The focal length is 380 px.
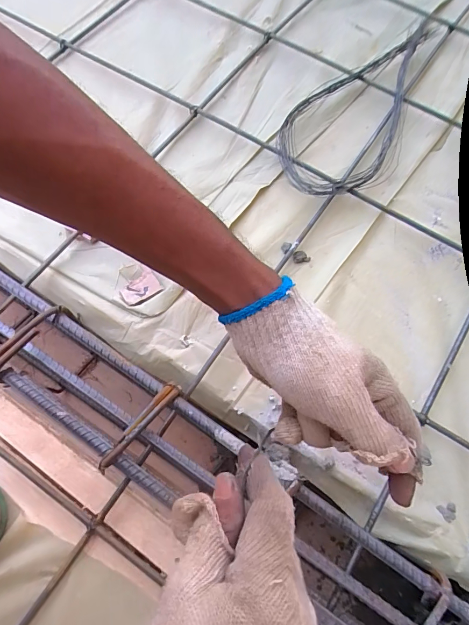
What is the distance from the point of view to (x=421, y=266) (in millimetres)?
471

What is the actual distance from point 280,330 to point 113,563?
11.42 inches

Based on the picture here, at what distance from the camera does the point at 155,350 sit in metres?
0.44

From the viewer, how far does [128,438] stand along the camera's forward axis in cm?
34.1

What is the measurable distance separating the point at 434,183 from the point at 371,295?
0.20 m

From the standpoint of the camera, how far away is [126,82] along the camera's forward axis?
55.3 centimetres

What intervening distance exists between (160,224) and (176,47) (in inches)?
21.64

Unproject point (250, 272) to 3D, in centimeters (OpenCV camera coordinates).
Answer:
(1.0, -2.5, 23.3)

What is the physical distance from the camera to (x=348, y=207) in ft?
1.61

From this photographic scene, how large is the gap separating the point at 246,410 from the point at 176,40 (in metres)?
0.59

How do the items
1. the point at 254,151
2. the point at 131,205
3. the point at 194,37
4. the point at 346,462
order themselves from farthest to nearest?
1. the point at 194,37
2. the point at 254,151
3. the point at 346,462
4. the point at 131,205

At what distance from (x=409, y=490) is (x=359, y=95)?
1.829 ft

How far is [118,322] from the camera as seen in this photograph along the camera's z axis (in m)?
0.45

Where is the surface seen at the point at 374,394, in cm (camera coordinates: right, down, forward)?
(9.3, 5.5, 25.0)

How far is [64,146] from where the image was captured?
0.19 m

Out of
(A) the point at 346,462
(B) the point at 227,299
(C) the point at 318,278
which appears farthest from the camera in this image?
(C) the point at 318,278

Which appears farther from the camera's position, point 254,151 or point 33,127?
point 254,151

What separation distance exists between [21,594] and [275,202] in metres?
0.50

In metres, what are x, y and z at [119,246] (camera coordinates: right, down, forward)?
(-0.074, -0.043, 0.242)

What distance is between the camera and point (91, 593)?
338mm

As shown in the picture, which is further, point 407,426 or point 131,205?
point 407,426

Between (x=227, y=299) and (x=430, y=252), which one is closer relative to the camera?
(x=227, y=299)

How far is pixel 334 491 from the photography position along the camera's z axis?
40.9 cm
